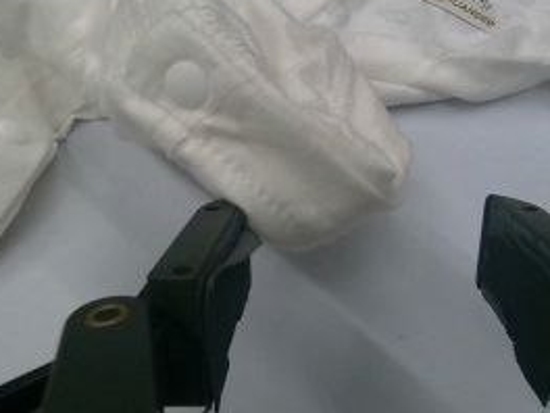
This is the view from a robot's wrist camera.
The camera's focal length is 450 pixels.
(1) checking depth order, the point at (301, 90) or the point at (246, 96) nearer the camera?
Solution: The point at (246, 96)
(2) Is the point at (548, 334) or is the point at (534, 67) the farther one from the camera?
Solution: The point at (534, 67)
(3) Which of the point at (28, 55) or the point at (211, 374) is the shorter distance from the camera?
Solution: The point at (211, 374)
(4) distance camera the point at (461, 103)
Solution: About 7.2 inches
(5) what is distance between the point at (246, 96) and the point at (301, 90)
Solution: About 1.1 inches
